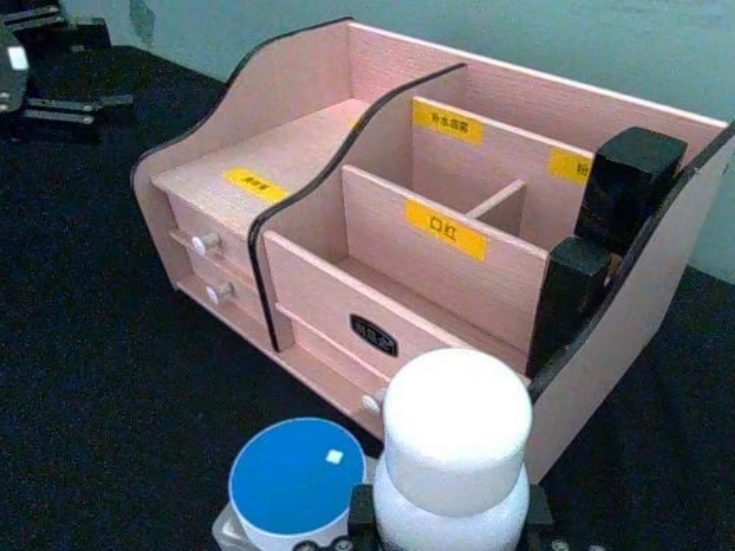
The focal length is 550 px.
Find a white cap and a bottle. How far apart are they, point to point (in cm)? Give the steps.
White cap: pixel (458, 410), depth ≈ 11.8 cm
Bottle: pixel (451, 496), depth ≈ 12.1 cm
Difference in the image plane ≈ 1.9 cm
Depth difference = 12.1 − 11.8 = 0.3 cm
Distance = √(difference in the image plane² + depth difference²) = √(1.9² + 0.3²) = 1.9 cm
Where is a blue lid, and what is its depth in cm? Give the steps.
Pixel: (294, 475)
Edge pixels: (260, 530), (332, 422)
Span in pixels = √((332 − 260)² + (530 − 422)²) = 130 px
True span ≈ 5.2 cm
Distance = focal length × true span / span in pixels = 550 × 5.2 / 130 = 22.0 cm
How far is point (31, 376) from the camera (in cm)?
32.3
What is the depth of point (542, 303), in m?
0.223
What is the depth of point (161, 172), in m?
0.333
